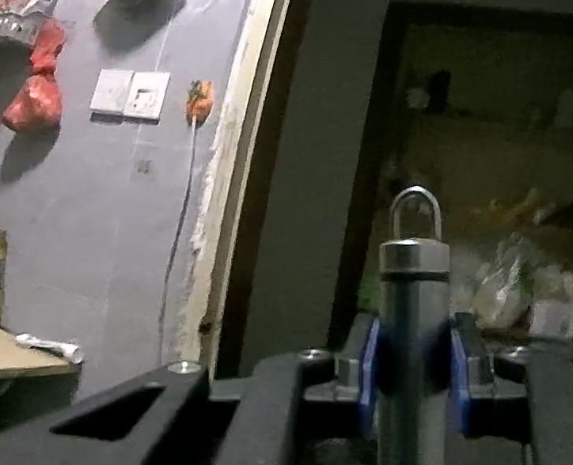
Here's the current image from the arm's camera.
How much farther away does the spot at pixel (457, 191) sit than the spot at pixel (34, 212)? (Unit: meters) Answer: 0.96
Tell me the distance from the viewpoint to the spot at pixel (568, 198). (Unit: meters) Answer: 1.94
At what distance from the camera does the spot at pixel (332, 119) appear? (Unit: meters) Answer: 2.20
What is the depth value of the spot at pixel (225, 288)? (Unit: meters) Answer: 1.03
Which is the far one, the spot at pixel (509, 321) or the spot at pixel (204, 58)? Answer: spot at pixel (509, 321)
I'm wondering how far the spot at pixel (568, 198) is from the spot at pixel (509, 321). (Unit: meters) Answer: 0.50
